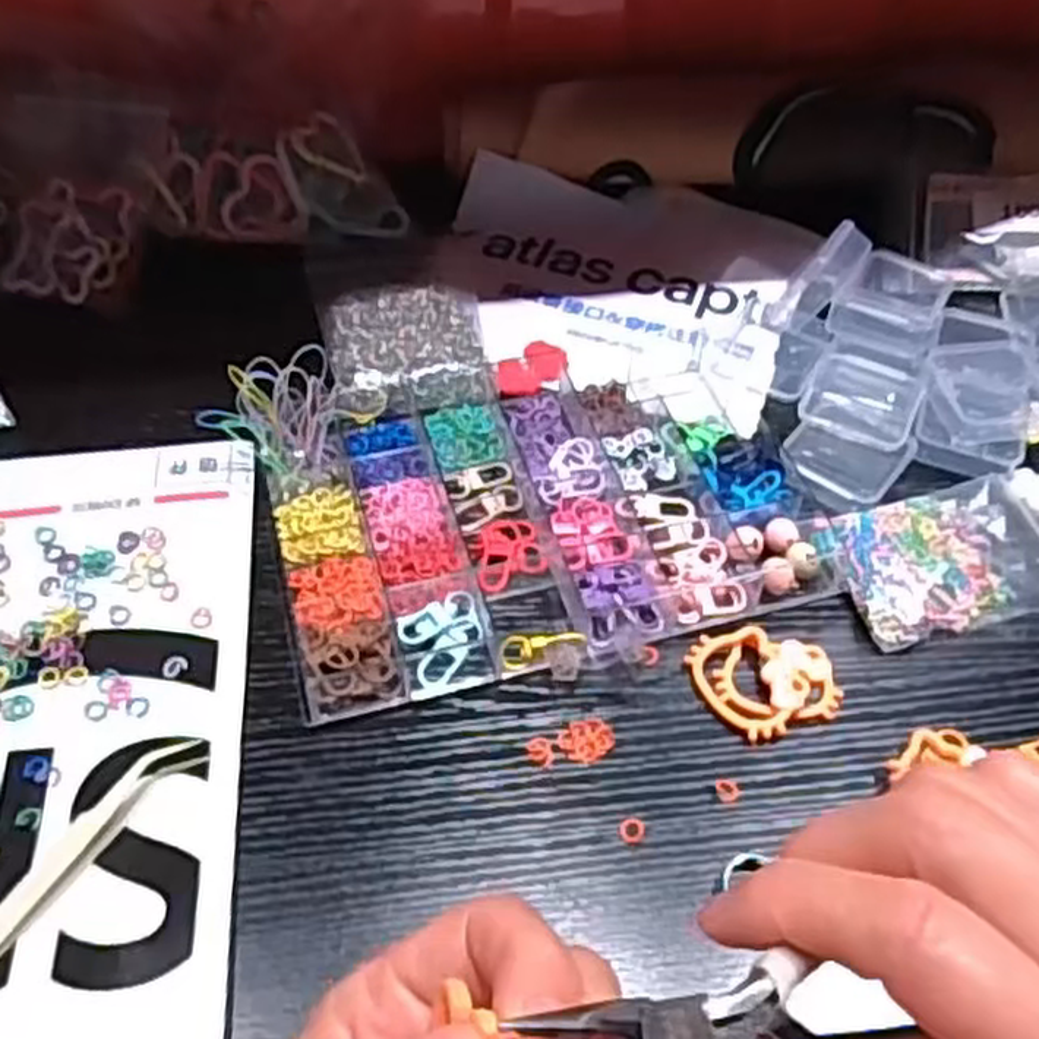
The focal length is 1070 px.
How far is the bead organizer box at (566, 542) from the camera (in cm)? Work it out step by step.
Opposite edges: (290, 624), (822, 518)
Real size ≈ 21.9 cm
Apparent size = sqrt((822 - 290)^2 + (624 - 518)^2) = 542 px
Distance = focal length * real size / apparent size = 1070 * 21.9 / 542 = 43.2 cm
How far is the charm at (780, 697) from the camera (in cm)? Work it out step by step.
Opposite edges: (700, 698), (827, 655)
Real size ≈ 4.8 cm
Apparent size = sqrt((827 - 700)^2 + (698 - 655)^2) = 134 px
Distance = focal length * real size / apparent size = 1070 * 4.8 / 134 = 38.3 cm
